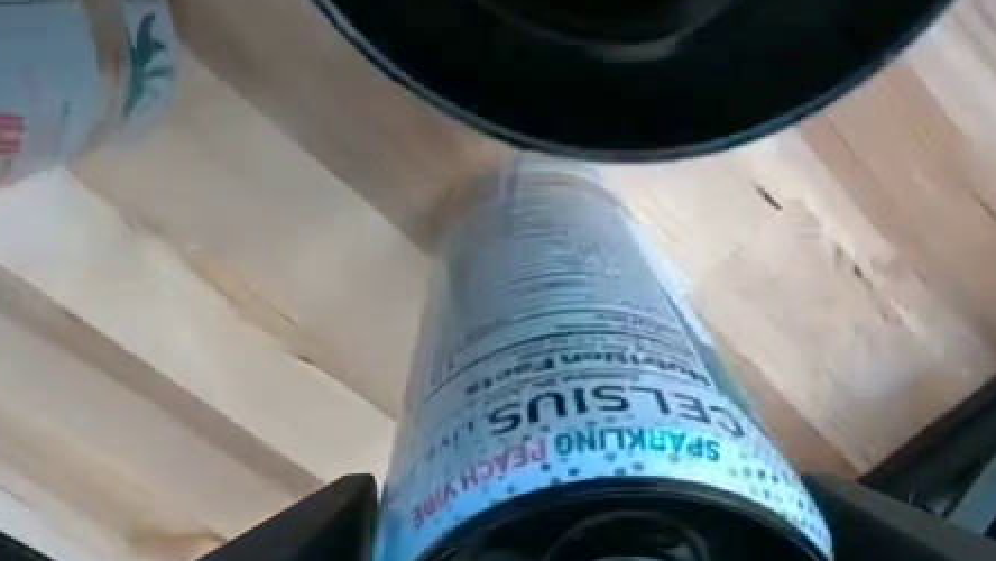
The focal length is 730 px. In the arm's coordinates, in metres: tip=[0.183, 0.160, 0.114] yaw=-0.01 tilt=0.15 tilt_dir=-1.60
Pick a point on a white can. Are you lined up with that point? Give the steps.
White can: pixel (568, 400)
Where the gripper would land: (596, 499)
Gap right in the picture ≈ -0.005 m
Gap up in the picture ≈ 0.024 m
Picture right, in the arm's axes = (cos(yaw), sin(yaw)) = (cos(-0.01), sin(-0.01)) = (1.000, -0.010)
Picture up, in the arm's axes = (-sin(yaw), cos(yaw)) = (0.010, 1.000)
Move = gap right × picture right + gap up × picture up = -0.005 × (1.000, -0.010) + 0.024 × (0.010, 1.000) = (-0.005, 0.024) m
New position = tip + move = (0.183, 0.160) + (-0.005, 0.024) = (0.178, 0.184) m
Distance to move = √((-0.005)² + 0.024²) = 0.025 m
Lined up (within 0.02 m)? 0.025 ≥ 0.02, so no
